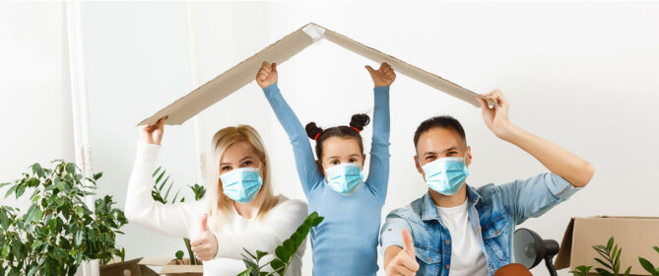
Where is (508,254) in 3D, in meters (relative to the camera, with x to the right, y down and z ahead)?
(0.54, 0.35, 1.69)

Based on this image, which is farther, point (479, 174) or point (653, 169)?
point (479, 174)

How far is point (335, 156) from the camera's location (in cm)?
178

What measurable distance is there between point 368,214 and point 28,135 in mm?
1529

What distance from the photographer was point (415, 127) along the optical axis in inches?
93.9

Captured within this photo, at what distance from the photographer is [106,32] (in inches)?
98.7

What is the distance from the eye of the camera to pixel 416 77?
1.76 meters

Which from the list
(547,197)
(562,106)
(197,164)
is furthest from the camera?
(197,164)

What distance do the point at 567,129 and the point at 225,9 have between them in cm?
194

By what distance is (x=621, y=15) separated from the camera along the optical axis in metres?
1.85

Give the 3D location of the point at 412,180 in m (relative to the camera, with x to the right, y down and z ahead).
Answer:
(0.36, 0.19, 2.42)

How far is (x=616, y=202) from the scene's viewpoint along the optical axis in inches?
73.8

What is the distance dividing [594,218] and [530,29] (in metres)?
0.76

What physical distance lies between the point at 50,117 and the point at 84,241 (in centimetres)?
66

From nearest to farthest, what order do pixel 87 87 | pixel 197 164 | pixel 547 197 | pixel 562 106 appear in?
1. pixel 547 197
2. pixel 562 106
3. pixel 87 87
4. pixel 197 164

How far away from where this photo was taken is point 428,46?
2311 mm

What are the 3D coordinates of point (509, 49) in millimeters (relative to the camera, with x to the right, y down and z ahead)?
(675, -330, 2088)

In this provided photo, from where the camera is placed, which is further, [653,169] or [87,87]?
[87,87]

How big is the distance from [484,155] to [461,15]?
56 cm

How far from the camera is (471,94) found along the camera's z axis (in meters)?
1.61

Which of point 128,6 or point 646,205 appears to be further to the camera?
point 128,6

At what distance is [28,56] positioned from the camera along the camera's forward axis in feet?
7.73

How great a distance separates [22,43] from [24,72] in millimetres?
120
